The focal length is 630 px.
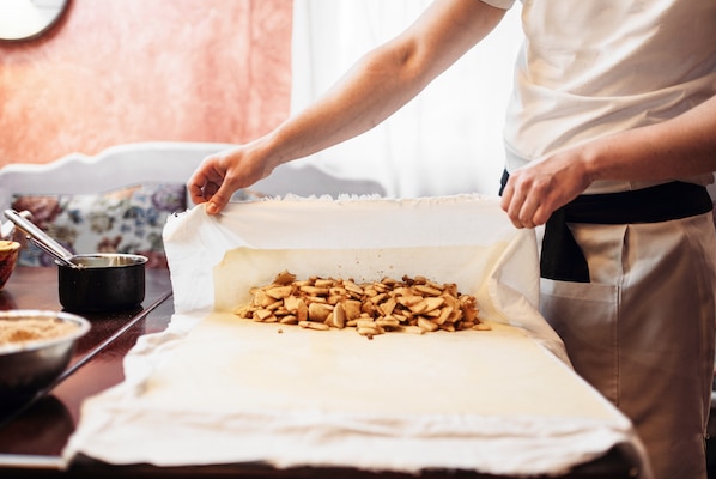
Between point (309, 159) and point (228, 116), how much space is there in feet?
1.43

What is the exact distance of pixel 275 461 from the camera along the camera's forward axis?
1.99 ft

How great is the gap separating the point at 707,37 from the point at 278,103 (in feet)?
6.78

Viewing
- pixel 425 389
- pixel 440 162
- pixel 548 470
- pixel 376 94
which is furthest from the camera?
pixel 440 162

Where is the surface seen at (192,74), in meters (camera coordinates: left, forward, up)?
(0.78, 2.95, 0.77)

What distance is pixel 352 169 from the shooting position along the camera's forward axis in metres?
2.99

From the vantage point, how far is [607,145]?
1.00 meters

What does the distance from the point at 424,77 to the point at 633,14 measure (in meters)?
0.43

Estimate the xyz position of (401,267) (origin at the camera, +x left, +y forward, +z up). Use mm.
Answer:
(-87, 1254, -56)

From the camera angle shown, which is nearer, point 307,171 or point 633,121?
point 633,121

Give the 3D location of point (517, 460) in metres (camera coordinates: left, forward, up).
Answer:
(-0.16, 0.61, -0.22)

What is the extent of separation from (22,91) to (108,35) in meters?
0.51

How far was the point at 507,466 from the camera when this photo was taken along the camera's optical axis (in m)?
0.60

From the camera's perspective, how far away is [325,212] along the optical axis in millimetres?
1237

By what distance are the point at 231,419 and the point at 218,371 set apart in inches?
6.8

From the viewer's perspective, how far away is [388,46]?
138 centimetres

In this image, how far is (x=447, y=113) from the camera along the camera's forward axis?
2882mm

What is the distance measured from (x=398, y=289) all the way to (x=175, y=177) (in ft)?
6.97

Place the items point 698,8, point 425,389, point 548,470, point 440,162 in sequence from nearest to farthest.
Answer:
point 548,470
point 425,389
point 698,8
point 440,162

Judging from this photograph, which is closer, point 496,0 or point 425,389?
point 425,389

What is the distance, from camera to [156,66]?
2.95 metres

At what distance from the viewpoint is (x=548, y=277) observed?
4.22ft

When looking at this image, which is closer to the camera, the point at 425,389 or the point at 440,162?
the point at 425,389
